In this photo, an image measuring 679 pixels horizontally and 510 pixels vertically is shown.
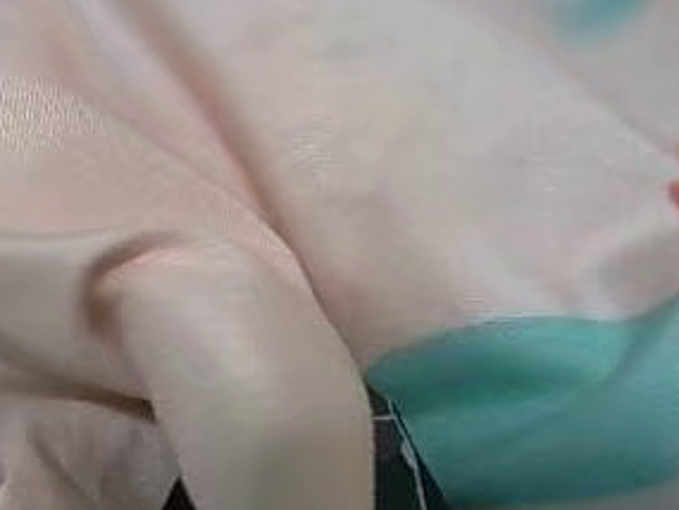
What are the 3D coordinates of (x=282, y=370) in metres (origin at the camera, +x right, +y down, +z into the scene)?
(-0.004, 0.009, 0.074)

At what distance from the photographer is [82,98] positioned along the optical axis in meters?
0.100

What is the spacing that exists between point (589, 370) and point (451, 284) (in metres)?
0.016

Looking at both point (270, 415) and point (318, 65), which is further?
point (318, 65)

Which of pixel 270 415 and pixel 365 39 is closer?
pixel 270 415

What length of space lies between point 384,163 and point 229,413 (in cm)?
4.5

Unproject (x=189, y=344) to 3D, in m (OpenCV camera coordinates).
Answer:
(-0.012, 0.007, 0.074)

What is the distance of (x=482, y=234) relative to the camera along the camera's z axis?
104 mm

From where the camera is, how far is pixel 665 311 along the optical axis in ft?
0.324

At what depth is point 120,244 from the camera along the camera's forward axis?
0.268 feet

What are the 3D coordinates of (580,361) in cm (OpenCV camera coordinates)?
(2.2, 1.0, 9.3)

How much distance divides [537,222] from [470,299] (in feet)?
0.044

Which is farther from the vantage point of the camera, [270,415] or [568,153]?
[568,153]

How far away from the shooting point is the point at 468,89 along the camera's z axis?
0.116 m

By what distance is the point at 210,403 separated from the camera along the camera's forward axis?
0.236 ft

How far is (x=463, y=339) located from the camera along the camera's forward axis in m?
0.095

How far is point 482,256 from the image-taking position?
10.2cm

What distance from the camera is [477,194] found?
0.107m
